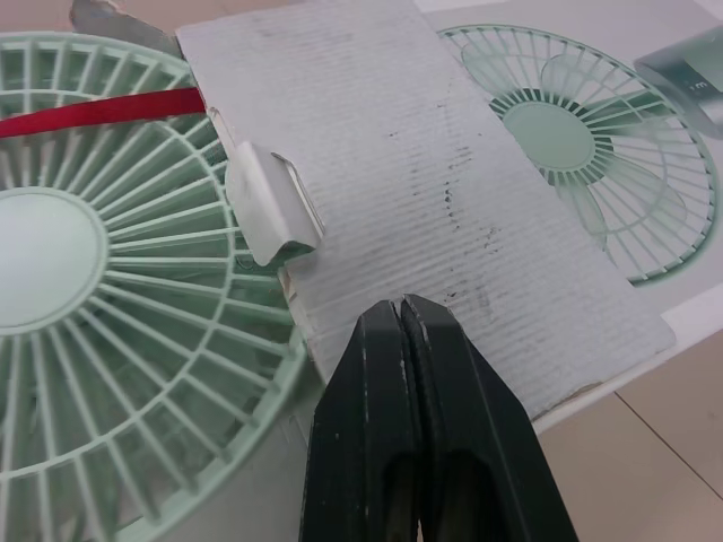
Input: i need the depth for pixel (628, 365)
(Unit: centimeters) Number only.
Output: 10.2
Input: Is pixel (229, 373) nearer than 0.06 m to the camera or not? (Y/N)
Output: N
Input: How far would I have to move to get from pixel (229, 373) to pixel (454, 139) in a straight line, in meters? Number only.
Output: 0.090
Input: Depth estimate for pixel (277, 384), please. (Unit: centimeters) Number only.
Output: 10.0
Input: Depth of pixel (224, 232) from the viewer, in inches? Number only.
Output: 4.4
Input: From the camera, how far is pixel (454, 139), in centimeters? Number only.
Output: 13.1
